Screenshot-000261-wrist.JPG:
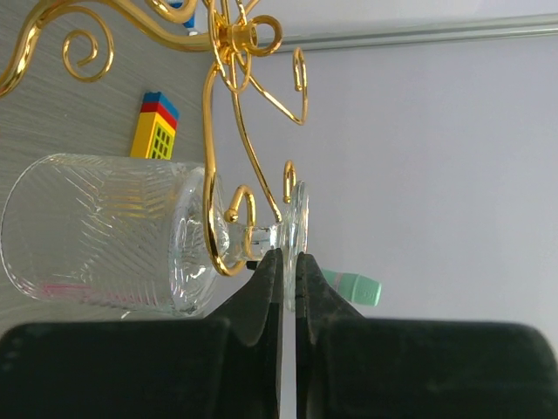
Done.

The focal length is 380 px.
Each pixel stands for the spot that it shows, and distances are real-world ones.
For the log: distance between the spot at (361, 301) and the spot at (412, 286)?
29.8 cm.
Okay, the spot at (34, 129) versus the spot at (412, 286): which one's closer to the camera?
The spot at (34, 129).
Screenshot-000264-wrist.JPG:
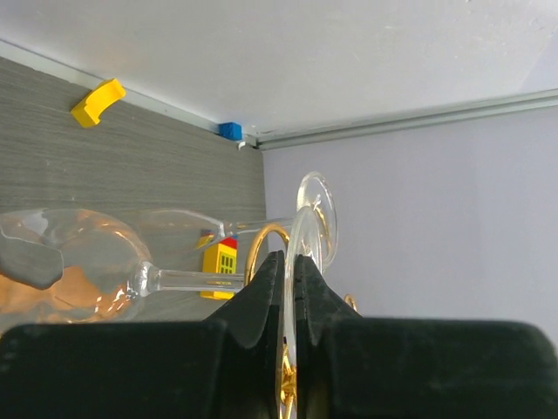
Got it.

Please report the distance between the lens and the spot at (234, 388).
4.4 cm.
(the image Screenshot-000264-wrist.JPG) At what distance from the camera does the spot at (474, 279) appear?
79.8 cm.
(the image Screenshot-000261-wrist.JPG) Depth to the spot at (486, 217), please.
77.2 cm.
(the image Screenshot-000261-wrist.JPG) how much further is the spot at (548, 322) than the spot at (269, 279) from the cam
62.4 cm.
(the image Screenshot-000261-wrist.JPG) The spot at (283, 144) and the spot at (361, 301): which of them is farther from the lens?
The spot at (283, 144).
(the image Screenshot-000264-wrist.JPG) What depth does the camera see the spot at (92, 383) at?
3.1 cm.
